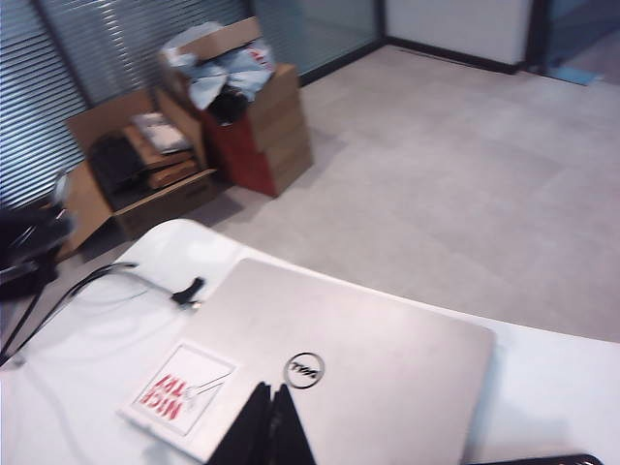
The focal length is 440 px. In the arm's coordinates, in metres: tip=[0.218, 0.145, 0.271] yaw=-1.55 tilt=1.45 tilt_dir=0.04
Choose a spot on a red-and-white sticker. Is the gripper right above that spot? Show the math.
Red-and-white sticker: pixel (181, 390)
Spot straight below the gripper: below the picture
Error right in the picture ≈ -0.176 m
Error up in the picture ≈ 0.197 m
Picture right, in the arm's axes = (cos(yaw), sin(yaw)) = (cos(-1.55), sin(-1.55)) = (0.021, -1.000)
Picture up, in the arm's axes = (-sin(yaw), cos(yaw)) = (1.000, 0.021)
Move = error right × picture right + error up × picture up = -0.176 × (0.021, -1.000) + 0.197 × (1.000, 0.021) = (0.193, 0.180) m
Target = tip + move = (0.218, 0.145) + (0.193, 0.180) = (0.411, 0.325) m
Length of the move = √(0.193² + 0.180²) = 0.264 m
Lined up (within 0.02 m)? 0.264 ≥ 0.02, so no
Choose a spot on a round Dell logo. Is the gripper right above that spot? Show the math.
Round Dell logo: pixel (305, 370)
Spot straight below the gripper: below the picture
Error right in the picture ≈ -0.047 m
Error up in the picture ≈ 0.208 m
Picture right, in the arm's axes = (cos(yaw), sin(yaw)) = (cos(-1.55), sin(-1.55)) = (0.021, -1.000)
Picture up, in the arm's axes = (-sin(yaw), cos(yaw)) = (1.000, 0.021)
Move = error right × picture right + error up × picture up = -0.047 × (0.021, -1.000) + 0.208 × (1.000, 0.021) = (0.207, 0.051) m
Target = tip + move = (0.218, 0.145) + (0.207, 0.051) = (0.425, 0.196) m
Length of the move = √(0.207² + 0.051²) = 0.213 m
Lined up (within 0.02 m)? 0.213 ≥ 0.02, so no
